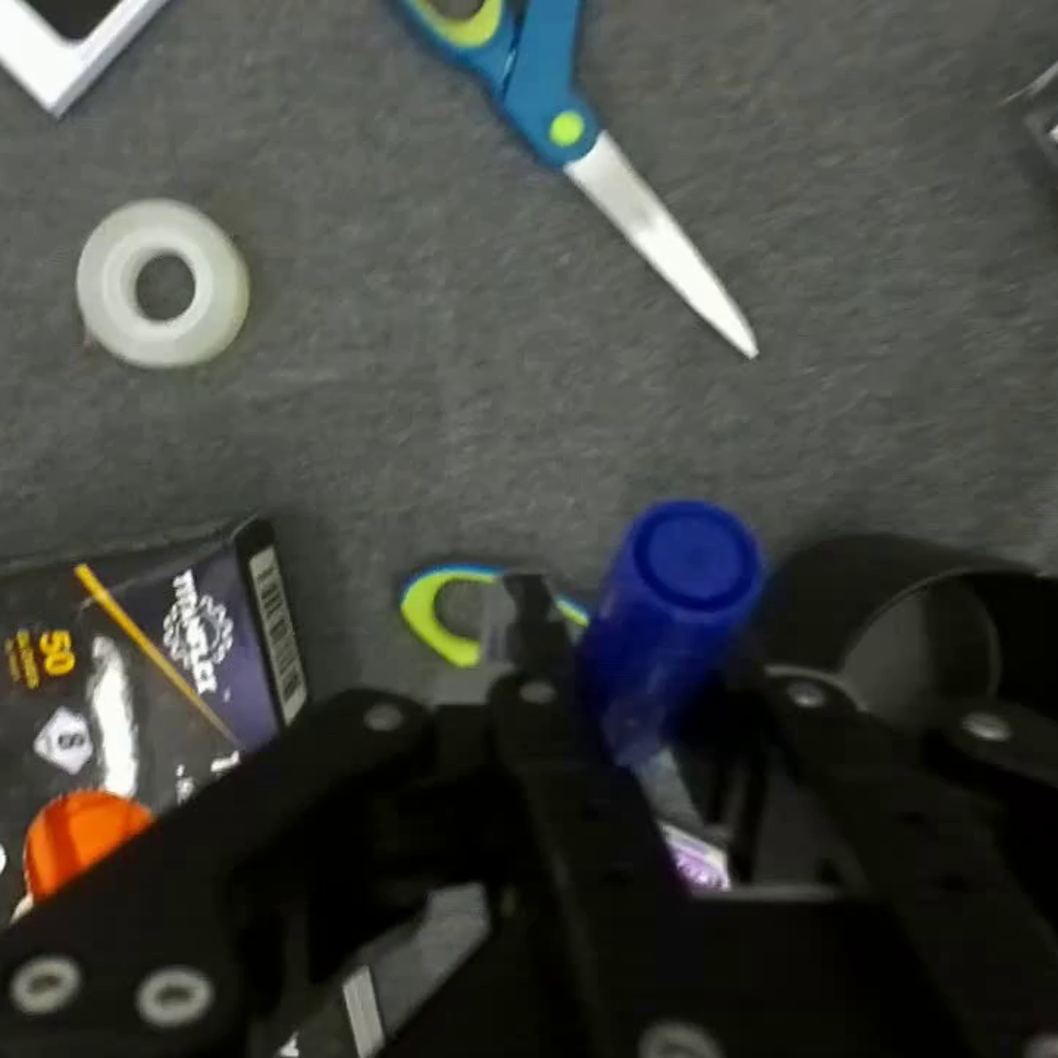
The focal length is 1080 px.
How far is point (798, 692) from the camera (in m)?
0.13
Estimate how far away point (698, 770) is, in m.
0.15
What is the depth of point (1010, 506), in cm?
35.6
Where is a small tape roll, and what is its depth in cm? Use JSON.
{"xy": [157, 229], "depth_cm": 35.3}
